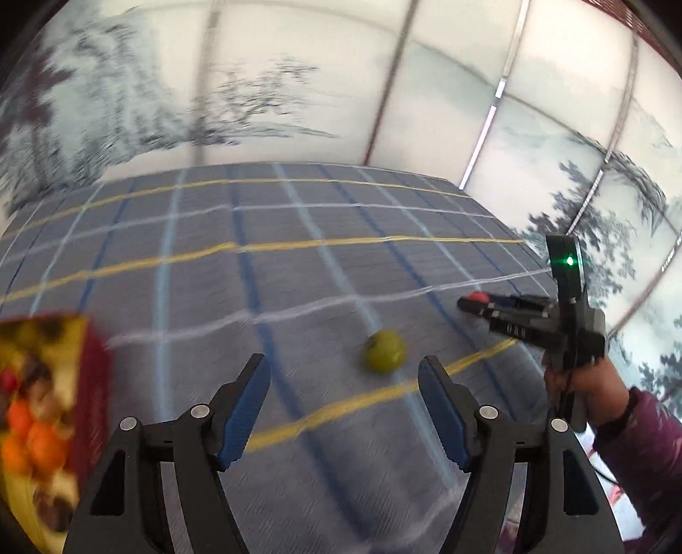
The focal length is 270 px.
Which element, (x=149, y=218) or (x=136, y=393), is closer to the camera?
(x=136, y=393)

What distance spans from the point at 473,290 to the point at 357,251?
18.0cm

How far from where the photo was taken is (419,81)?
61.4cm

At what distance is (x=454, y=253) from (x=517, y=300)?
0.556 ft

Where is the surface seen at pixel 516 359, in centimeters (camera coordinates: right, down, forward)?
(22.1, 10.1, 26.8)

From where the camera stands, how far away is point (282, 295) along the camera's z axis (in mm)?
267

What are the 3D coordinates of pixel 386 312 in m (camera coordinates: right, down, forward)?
(0.049, 0.038, 0.280)

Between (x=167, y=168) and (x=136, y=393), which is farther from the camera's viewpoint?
(x=167, y=168)

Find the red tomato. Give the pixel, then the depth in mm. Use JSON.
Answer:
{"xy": [477, 296], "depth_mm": 283}

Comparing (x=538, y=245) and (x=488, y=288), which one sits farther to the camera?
(x=538, y=245)

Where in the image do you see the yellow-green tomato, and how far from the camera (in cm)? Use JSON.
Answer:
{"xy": [384, 351], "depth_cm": 21.2}

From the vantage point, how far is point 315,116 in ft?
2.016

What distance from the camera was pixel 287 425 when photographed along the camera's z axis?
17.1 centimetres

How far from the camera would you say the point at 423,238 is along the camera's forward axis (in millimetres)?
425

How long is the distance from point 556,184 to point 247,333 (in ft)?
3.473

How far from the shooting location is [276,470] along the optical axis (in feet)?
0.472

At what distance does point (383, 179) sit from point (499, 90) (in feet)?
2.303

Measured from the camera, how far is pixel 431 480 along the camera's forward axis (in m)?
0.154

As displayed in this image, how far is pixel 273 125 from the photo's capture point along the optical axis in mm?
592
